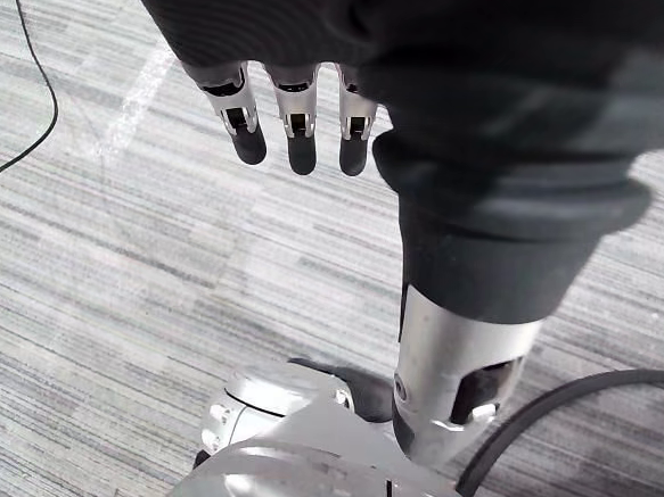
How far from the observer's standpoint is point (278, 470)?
6.52 inches

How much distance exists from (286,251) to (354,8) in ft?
1.811

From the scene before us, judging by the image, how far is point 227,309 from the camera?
582mm

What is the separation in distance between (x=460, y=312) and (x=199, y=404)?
0.570 metres

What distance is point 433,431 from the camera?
103 millimetres

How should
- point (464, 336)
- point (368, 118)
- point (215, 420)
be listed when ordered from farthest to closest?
point (215, 420) > point (368, 118) > point (464, 336)

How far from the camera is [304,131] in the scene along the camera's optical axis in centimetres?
17.6

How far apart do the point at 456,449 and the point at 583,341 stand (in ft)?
1.883

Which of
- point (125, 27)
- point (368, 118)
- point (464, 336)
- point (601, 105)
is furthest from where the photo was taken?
point (125, 27)

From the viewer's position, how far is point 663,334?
0.540 metres

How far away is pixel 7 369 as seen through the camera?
576mm

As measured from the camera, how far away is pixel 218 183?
2.124 ft

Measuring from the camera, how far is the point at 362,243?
603mm

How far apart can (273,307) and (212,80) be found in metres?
0.493

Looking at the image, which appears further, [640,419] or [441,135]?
[640,419]

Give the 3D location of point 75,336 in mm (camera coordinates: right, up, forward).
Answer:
(-428, -147, 584)

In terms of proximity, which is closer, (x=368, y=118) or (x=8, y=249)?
(x=368, y=118)

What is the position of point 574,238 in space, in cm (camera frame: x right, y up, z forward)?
(4.5, 0.2, 6.4)

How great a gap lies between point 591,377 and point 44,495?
0.854 meters

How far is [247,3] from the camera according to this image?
7.1 cm

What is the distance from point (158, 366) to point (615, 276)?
2.516 ft

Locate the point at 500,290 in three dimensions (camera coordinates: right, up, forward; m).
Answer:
(0.036, -0.009, 0.072)

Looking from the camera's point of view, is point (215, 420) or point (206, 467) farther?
point (215, 420)
